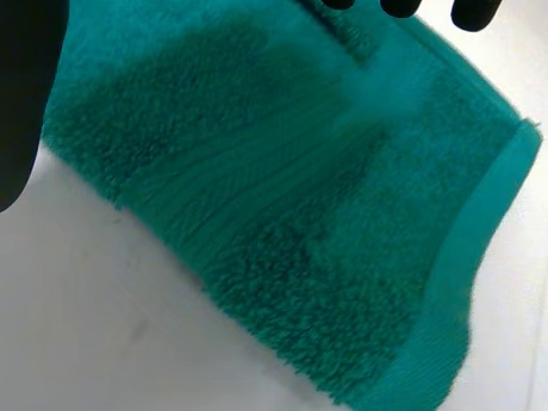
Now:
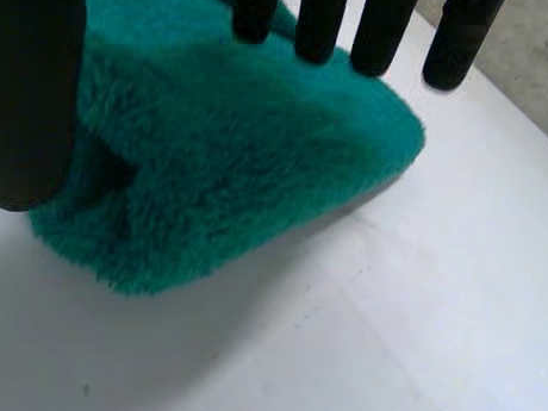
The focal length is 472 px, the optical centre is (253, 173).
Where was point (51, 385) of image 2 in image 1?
out of view
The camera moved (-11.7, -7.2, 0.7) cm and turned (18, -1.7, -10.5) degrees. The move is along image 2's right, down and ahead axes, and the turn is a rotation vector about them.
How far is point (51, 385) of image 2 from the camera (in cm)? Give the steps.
In image 1: out of view, so can't triangulate
Estimated depth ≈ 12.1 cm
